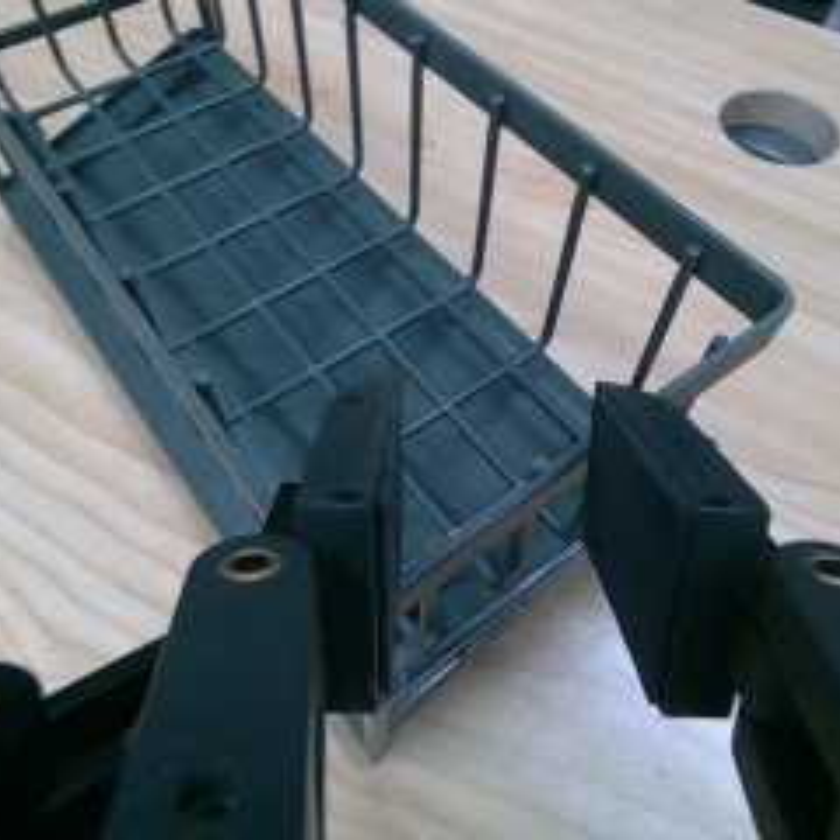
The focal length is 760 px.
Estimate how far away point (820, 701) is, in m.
0.061
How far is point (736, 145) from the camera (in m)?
0.313
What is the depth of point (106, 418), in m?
0.230
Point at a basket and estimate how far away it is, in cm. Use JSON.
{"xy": [229, 278], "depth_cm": 25.0}
